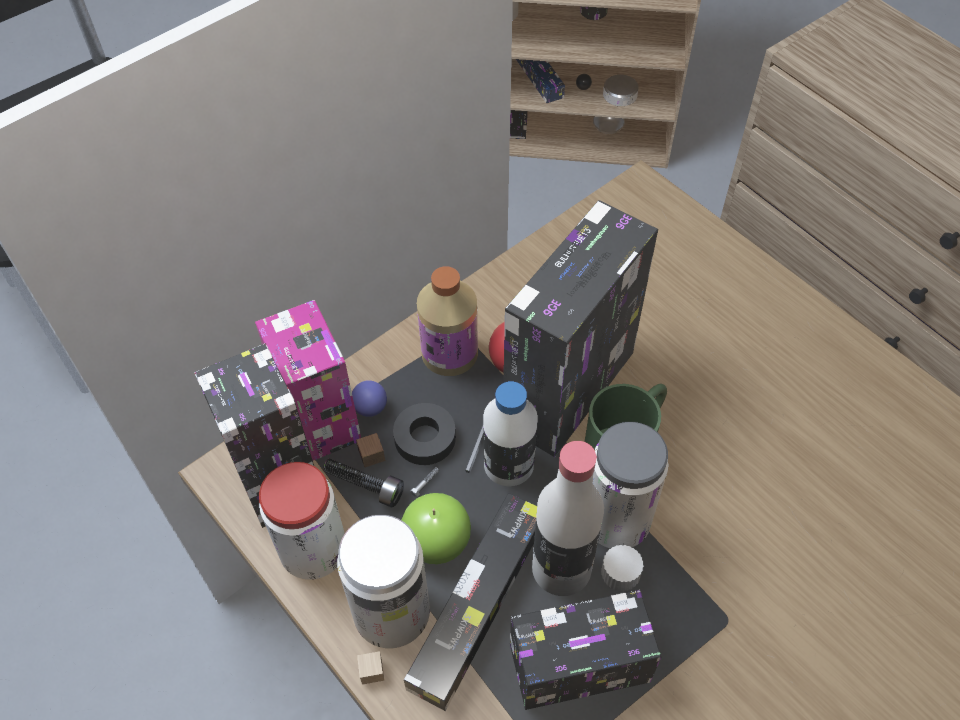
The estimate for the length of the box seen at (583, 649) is thirteen centimetres.
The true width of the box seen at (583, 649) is nine centimetres.
